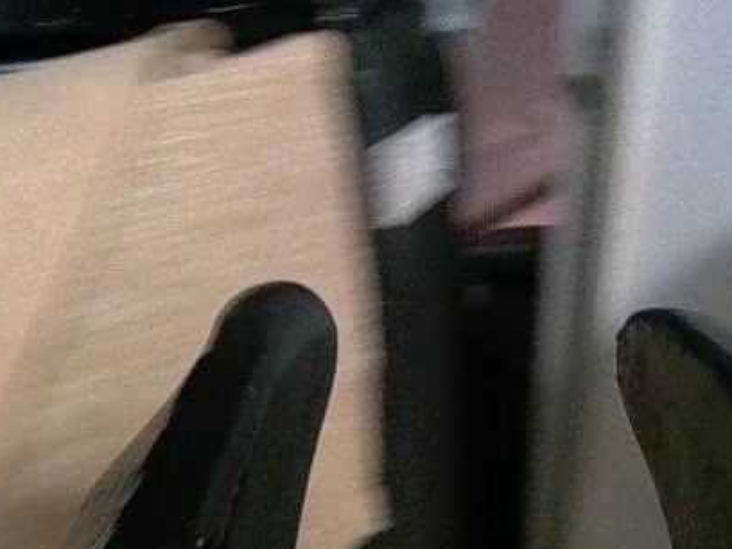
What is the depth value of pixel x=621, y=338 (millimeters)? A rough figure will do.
108
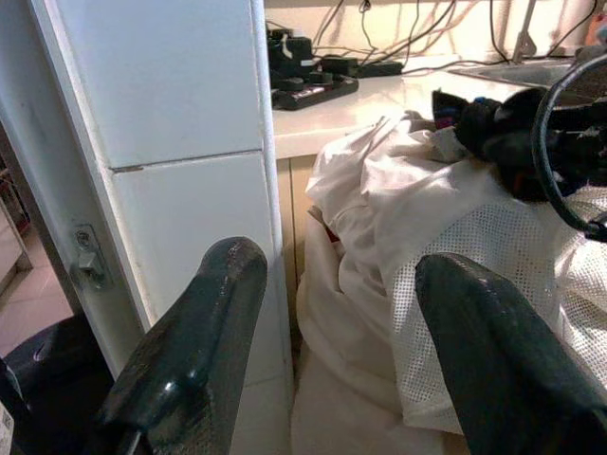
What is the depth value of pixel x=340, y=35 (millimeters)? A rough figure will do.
943
